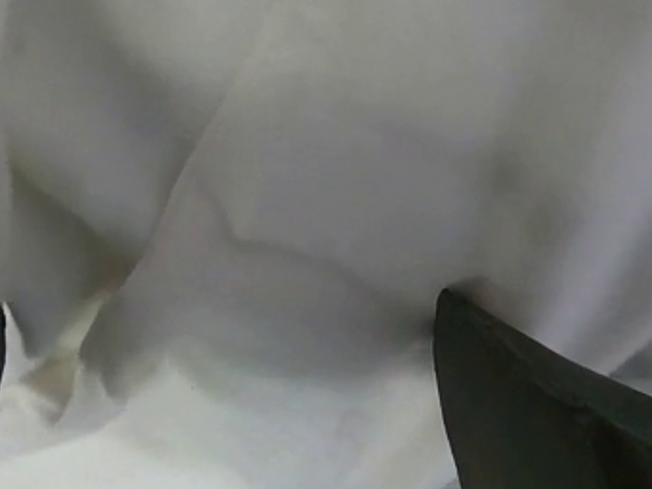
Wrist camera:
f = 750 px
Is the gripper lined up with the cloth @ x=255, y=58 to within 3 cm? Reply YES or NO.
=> NO
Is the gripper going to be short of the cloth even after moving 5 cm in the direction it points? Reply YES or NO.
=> NO
